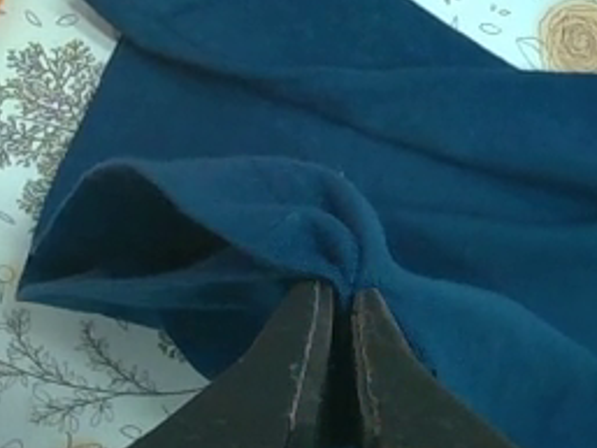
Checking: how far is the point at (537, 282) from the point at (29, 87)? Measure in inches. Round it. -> 8 in
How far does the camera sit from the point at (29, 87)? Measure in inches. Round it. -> 13 in
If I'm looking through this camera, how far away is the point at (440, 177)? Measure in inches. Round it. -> 13 in
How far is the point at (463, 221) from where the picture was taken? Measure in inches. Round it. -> 13 in
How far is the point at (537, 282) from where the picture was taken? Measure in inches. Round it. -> 13 in
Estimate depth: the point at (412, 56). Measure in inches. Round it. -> 13 in
